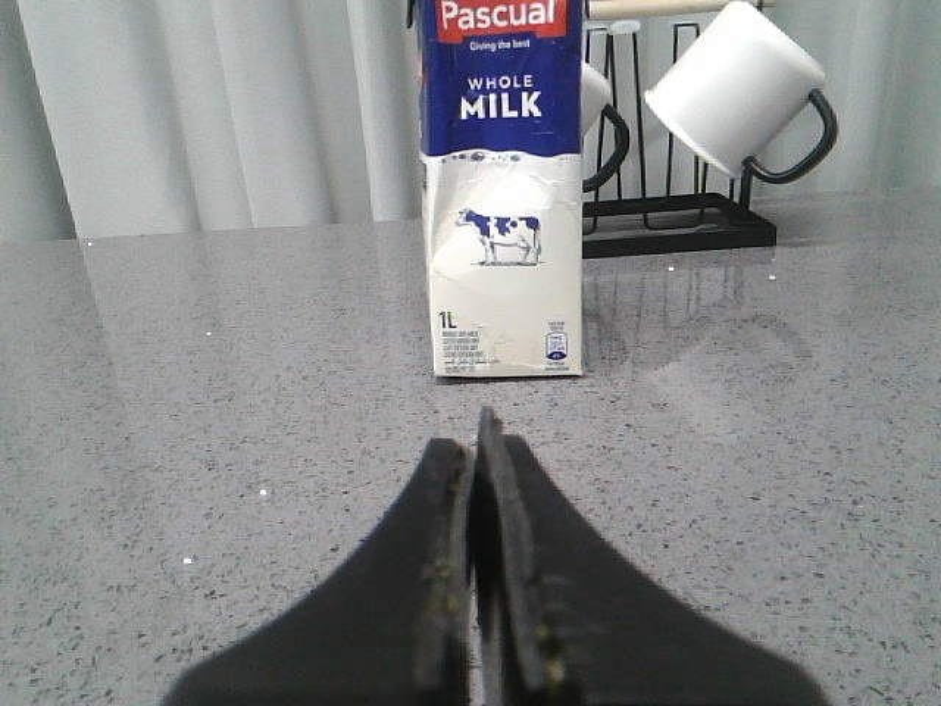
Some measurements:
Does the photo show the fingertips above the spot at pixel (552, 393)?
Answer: no
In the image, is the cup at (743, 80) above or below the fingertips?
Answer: above
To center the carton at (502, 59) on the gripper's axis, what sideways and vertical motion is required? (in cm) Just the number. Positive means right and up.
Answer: [+1.7, +6.9]
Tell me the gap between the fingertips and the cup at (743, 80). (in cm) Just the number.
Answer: 44.8
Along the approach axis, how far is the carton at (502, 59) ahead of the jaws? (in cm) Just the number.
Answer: 22.9
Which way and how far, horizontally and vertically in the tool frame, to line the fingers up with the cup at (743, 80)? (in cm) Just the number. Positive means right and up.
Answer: [+18.4, +5.4]
